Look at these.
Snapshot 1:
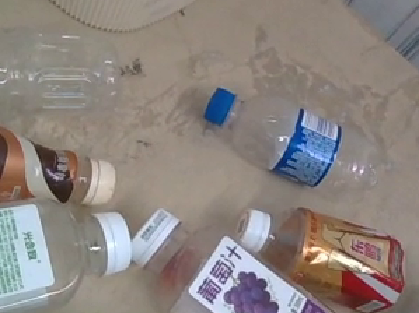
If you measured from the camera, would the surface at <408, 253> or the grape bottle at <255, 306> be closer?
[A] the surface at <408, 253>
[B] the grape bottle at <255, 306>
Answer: [B]
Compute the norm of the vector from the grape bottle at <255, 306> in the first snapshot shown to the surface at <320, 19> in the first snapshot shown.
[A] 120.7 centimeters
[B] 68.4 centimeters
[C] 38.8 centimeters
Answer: [C]
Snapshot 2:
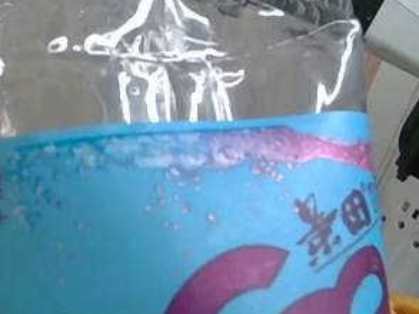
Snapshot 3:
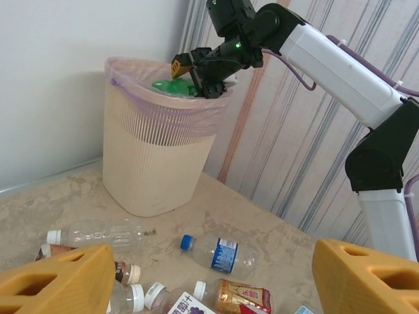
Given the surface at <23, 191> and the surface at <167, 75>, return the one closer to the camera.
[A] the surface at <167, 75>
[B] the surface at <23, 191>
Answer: [B]
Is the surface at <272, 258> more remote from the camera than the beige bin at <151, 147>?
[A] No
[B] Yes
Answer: [B]
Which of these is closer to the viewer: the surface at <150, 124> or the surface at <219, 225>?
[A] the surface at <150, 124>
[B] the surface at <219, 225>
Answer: [A]
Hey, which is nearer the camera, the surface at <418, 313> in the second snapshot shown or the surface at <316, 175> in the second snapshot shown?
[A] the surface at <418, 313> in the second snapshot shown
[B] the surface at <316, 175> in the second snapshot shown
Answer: [B]
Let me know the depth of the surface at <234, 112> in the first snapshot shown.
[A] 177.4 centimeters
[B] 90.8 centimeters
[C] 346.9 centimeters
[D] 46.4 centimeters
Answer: [D]
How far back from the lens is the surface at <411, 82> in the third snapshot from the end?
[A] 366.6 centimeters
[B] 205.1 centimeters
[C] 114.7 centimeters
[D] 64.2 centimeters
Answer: [D]
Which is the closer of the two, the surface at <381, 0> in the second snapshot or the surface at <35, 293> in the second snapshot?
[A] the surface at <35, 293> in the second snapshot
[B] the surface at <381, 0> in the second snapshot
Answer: [A]
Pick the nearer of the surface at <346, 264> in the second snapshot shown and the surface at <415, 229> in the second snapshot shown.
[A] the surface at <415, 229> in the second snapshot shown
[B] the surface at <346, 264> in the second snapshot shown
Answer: [B]
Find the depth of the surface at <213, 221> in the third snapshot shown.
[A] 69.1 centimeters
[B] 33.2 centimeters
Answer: [A]
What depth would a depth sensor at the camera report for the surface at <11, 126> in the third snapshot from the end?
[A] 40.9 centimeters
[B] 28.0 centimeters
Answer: [A]
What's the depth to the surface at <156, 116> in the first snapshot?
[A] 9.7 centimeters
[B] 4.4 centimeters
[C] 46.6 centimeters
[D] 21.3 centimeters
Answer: [C]
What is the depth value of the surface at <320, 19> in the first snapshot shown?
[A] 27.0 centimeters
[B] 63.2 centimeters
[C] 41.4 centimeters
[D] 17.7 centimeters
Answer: [B]
